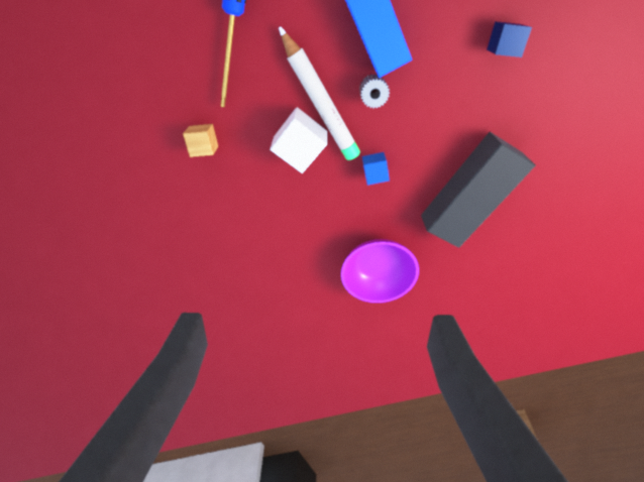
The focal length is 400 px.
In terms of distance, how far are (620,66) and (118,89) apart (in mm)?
456

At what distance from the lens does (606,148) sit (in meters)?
0.40

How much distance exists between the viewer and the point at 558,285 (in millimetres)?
502

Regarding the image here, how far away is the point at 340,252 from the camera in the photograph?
0.48 m

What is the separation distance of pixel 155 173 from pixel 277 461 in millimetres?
1941

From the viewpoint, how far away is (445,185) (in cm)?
42.4

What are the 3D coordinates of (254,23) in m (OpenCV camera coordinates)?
(-0.057, -0.185, 0.342)

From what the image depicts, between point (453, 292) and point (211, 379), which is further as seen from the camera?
point (211, 379)

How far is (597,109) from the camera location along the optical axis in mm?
380

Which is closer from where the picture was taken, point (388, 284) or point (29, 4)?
point (29, 4)

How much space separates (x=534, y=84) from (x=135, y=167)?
1.303ft

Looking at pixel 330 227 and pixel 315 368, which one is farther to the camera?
pixel 315 368

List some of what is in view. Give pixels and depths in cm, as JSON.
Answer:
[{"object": "block", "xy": [299, 140], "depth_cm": 36.1}, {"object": "marker", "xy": [319, 97], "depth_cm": 36.1}, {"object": "screwdriver", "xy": [234, 11], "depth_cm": 32.2}, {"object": "gear", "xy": [376, 96], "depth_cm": 36.2}]

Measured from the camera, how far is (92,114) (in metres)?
0.39

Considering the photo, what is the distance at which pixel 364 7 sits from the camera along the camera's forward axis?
0.31 metres

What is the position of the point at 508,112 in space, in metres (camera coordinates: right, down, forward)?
(0.177, -0.122, 0.382)

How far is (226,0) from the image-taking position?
0.32 metres

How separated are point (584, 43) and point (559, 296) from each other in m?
0.30
